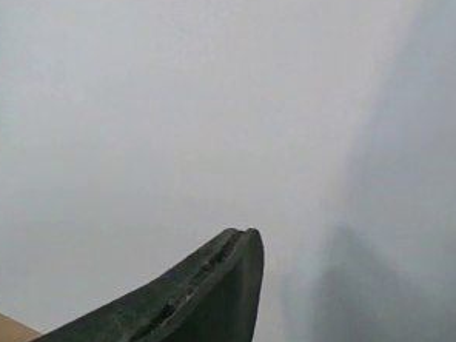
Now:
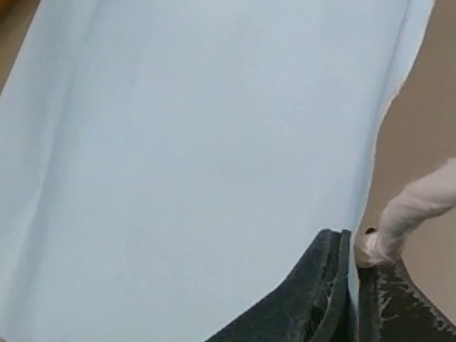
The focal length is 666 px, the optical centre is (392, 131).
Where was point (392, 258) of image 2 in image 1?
on the gripper
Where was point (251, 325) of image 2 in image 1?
on the gripper
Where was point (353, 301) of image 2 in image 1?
on the gripper
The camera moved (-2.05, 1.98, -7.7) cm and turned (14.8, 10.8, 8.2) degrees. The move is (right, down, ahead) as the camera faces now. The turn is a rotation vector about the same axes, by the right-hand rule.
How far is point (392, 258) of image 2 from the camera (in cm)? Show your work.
Same point in image 1: it moves with the camera, so can't triangulate
Depth ≈ 11.5 cm
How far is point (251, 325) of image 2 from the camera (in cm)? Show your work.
Same point in image 1: it moves with the camera, so can't triangulate
Depth ≈ 8.8 cm
